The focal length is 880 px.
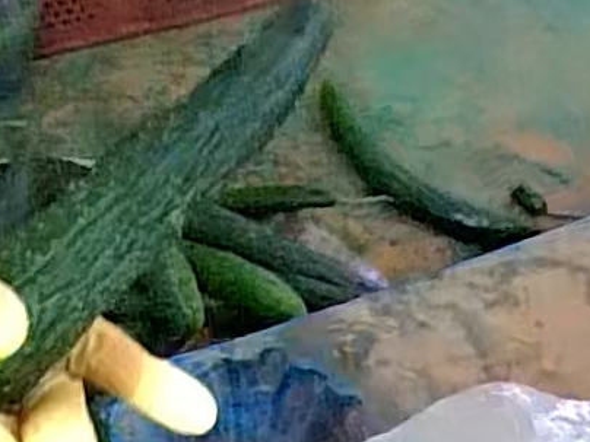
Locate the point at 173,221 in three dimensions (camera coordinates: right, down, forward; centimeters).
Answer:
(-3.8, 0.0, 27.2)

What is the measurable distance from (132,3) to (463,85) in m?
0.414

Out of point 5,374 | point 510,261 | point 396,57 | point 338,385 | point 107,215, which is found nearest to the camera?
point 5,374

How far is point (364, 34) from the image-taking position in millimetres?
1100

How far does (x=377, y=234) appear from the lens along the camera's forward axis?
0.870 meters

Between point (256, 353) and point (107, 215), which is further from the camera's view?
point (256, 353)

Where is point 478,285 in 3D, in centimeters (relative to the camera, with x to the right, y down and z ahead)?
(13.1, 4.6, 64.0)

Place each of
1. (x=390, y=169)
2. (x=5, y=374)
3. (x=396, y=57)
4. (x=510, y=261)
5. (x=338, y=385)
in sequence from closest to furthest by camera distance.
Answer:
(x=5, y=374) < (x=338, y=385) < (x=510, y=261) < (x=390, y=169) < (x=396, y=57)

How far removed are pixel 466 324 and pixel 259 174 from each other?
1.189 ft

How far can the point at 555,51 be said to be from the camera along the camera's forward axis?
3.492ft

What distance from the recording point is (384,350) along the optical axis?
603 mm

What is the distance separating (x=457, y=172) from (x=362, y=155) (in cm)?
12.8

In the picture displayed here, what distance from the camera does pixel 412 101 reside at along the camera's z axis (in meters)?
1.007

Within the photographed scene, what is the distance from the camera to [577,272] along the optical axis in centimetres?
65.1

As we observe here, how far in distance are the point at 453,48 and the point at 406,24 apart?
0.264 ft

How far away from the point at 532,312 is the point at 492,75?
0.476m

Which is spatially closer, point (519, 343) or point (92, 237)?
point (92, 237)

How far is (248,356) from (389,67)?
53.6 centimetres

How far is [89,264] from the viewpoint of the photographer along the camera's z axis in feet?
0.836

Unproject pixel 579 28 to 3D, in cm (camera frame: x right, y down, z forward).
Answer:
(34.7, -23.6, 110.0)

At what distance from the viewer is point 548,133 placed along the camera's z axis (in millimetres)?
991

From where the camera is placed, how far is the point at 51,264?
0.248 meters

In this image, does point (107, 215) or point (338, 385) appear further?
point (338, 385)
